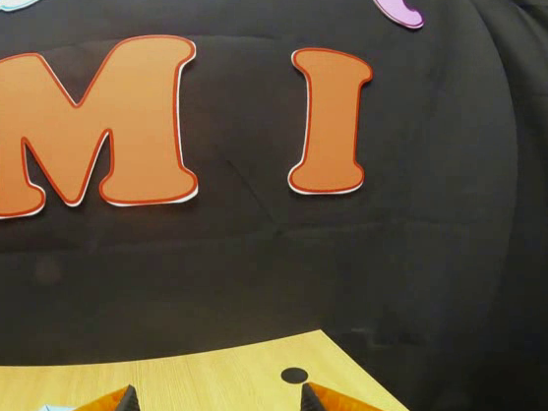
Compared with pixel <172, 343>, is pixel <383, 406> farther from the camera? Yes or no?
no

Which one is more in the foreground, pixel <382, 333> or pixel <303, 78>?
pixel <303, 78>

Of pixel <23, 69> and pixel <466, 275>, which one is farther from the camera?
pixel <466, 275>

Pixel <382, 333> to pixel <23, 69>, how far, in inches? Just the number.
37.1

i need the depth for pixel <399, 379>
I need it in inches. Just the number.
24.2

